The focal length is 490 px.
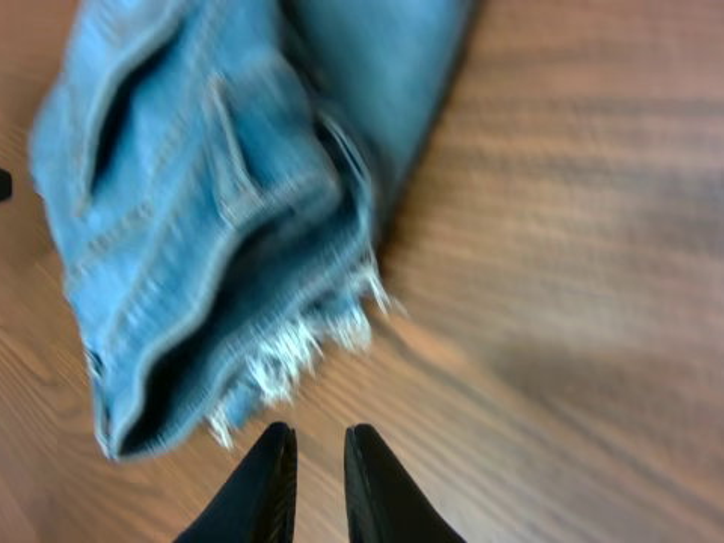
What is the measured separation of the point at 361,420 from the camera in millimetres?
217

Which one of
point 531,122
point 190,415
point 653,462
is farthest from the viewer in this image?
point 190,415

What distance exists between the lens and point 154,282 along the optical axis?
0.19 m

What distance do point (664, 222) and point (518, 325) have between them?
5.7cm

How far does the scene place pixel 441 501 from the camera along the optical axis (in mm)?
198

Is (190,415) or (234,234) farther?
(190,415)

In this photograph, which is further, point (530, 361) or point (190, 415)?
point (190, 415)

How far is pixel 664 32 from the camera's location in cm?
16.7

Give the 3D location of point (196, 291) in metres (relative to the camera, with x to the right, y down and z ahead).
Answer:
(-0.064, 0.008, 0.184)

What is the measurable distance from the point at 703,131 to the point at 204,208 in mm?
167

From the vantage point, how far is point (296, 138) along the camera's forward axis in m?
0.17

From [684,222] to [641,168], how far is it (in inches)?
0.85

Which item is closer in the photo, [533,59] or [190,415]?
[533,59]

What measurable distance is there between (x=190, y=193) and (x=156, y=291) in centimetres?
4.3

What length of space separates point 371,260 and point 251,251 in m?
0.05

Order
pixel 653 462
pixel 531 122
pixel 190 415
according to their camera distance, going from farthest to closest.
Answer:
pixel 190 415, pixel 531 122, pixel 653 462

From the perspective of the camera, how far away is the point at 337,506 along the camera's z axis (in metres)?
0.22

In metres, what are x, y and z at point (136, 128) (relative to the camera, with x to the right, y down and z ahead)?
(-0.097, -0.061, 0.201)

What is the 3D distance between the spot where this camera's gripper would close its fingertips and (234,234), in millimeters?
100

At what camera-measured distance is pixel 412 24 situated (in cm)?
19.1

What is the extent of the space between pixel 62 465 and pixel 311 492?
22.6 cm

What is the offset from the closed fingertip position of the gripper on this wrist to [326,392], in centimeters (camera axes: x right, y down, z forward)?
(-0.8, 2.2, 13.2)

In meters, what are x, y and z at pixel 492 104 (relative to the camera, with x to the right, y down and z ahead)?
(0.050, -0.064, 0.193)

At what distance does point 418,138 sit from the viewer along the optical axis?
0.20 m

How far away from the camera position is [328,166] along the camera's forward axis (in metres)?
0.17

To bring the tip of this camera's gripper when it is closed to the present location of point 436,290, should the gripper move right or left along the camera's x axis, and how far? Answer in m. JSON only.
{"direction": "right", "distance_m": 0.038}

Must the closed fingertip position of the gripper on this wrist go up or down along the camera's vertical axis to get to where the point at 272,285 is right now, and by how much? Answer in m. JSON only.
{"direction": "up", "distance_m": 0.029}
